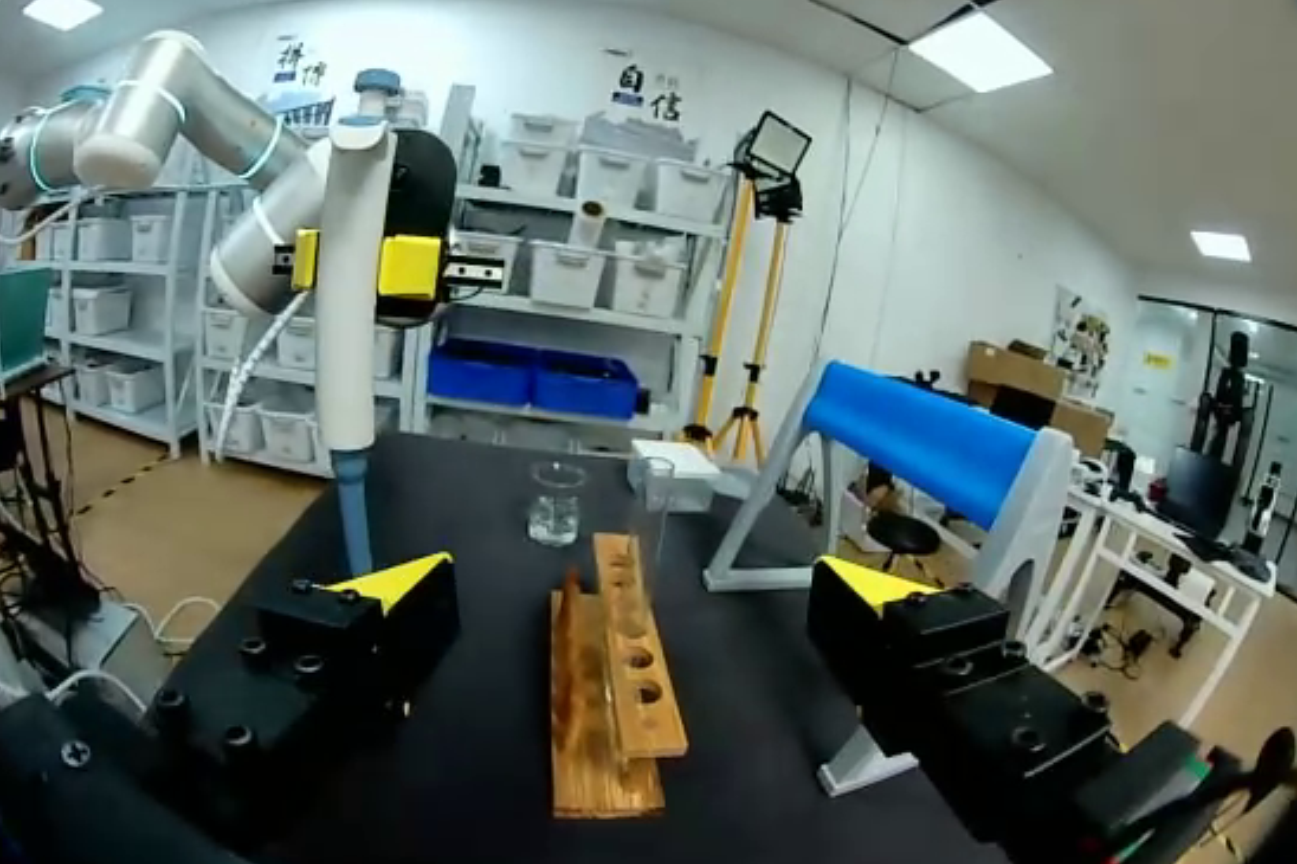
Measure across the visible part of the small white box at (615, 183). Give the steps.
Actual size ≈ 24.0 cm
Endpoints: (580, 177), (639, 187)
Size in the image = √((639 - 580)² + (187 - 177)²) = 60 px
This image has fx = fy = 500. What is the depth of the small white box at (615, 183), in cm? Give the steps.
Depth = focal length × actual size / size in the image = 500 × 24.0 / 60 = 200.0 cm
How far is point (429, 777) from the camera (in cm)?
22.2
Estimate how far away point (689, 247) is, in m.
2.362
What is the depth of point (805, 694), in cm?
35.2
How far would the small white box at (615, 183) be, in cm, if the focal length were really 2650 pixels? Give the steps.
Depth = focal length × actual size / size in the image = 2650 × 24.0 / 60 = 1060.0 cm
